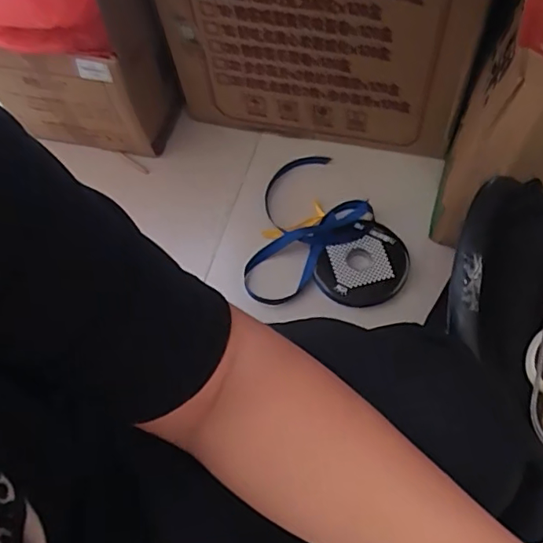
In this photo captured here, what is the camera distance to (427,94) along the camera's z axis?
32.27 inches

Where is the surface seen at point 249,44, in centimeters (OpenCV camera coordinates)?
(-3.1, -34.0, 82.1)

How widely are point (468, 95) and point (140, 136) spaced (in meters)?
0.55

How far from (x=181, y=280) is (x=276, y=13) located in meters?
0.58

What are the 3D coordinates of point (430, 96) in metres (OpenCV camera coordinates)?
(0.245, -0.270, 0.817)

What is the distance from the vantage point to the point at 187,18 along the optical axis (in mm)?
808

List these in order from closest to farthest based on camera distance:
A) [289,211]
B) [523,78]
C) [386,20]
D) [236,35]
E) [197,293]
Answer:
[197,293]
[523,78]
[386,20]
[236,35]
[289,211]

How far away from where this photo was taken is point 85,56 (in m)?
0.81

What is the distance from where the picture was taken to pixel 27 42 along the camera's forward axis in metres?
0.77

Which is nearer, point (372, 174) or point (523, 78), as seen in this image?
point (523, 78)

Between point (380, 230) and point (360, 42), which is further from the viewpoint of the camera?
point (380, 230)

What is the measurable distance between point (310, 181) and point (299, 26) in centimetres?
25.6

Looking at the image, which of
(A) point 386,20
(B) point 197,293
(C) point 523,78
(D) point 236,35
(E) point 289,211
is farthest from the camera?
(E) point 289,211

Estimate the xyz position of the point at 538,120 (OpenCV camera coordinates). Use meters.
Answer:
(0.286, -0.162, 0.557)

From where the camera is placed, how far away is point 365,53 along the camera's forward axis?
2.512 ft

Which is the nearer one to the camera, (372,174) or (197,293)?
(197,293)

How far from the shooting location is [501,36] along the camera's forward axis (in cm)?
68.7

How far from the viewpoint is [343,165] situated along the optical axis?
36.87 inches

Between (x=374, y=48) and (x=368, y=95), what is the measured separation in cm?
8.9

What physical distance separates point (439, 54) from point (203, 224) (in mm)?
445

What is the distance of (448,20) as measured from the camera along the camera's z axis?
27.27 inches

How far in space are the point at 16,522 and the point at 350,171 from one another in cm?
79.0

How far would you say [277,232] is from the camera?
88.5 centimetres
